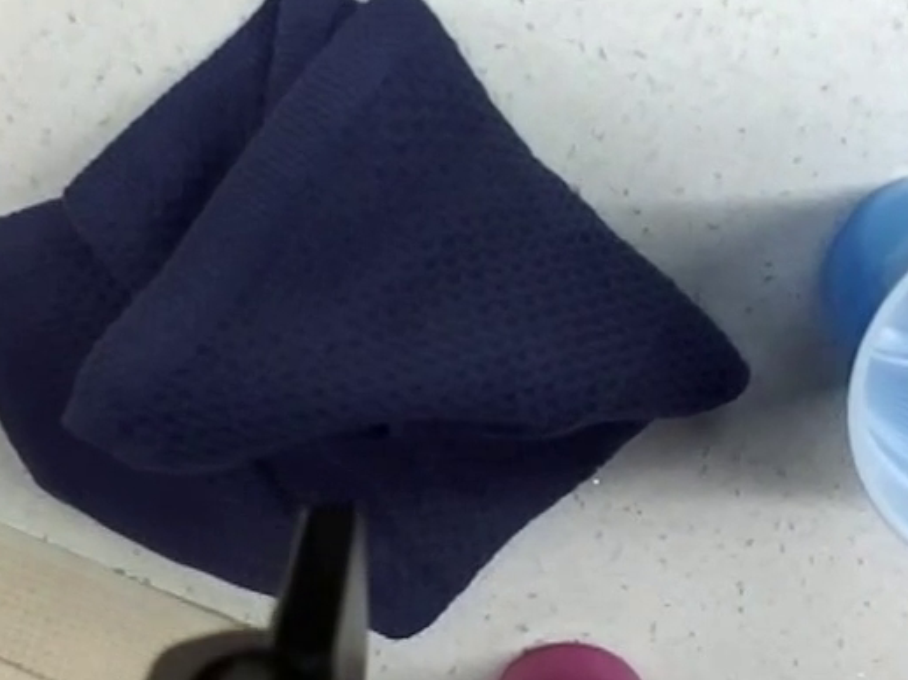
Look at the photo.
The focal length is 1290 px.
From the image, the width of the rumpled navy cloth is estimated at 184 mm.
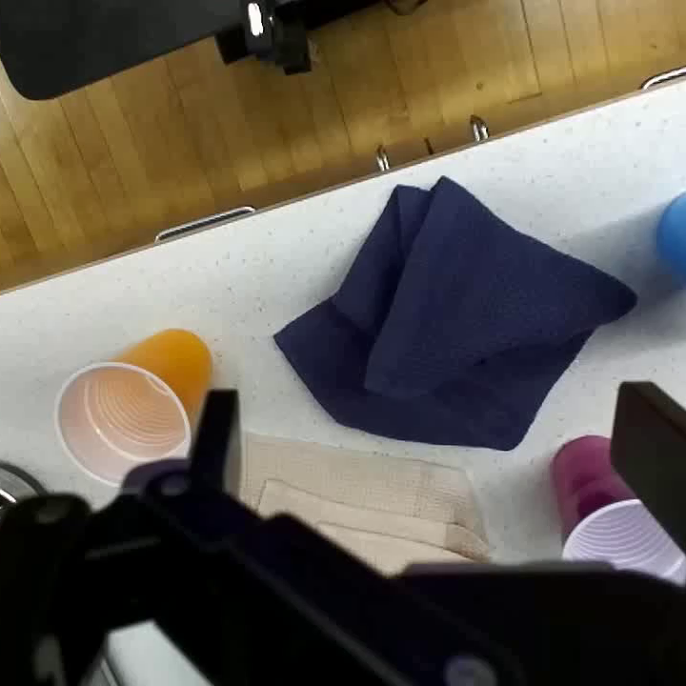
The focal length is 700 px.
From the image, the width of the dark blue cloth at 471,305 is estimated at 174 mm.
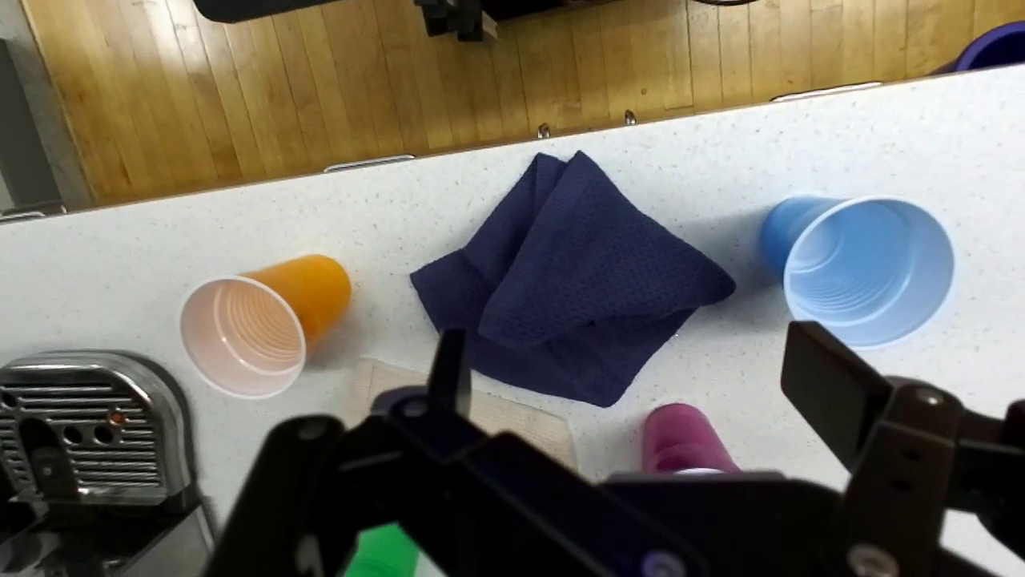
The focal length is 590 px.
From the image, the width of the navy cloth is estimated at 183 mm.
